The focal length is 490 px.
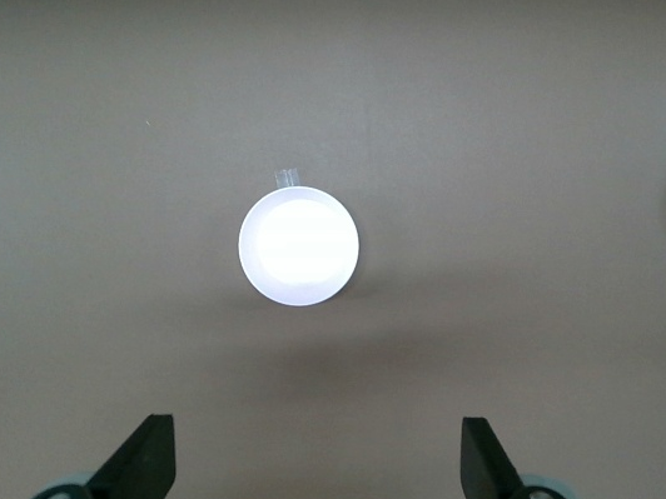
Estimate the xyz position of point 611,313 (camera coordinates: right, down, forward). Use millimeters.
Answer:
(312, 71, 530)

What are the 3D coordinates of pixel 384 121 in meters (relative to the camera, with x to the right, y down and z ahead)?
(0.056, -0.137, 0.515)

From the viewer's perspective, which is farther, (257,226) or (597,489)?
(597,489)

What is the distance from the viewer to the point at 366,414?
54.2cm

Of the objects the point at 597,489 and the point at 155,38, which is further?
the point at 597,489

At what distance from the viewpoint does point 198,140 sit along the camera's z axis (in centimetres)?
51.9

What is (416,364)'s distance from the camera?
1.760ft

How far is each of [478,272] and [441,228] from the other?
0.210ft

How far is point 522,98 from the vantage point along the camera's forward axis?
1.676 feet

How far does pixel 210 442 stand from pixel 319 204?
0.954ft

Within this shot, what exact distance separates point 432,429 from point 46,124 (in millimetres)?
533

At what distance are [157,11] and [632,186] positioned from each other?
0.545m

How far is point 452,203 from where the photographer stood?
1.712 feet

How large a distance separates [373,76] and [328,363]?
1.030 ft

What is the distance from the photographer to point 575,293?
52.8 centimetres

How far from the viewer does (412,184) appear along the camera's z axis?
521 mm

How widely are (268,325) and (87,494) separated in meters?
0.427

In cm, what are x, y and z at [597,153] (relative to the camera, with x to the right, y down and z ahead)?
(28.9, -10.5, 51.5)

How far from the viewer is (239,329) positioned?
21.09 inches

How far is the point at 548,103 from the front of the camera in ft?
1.677
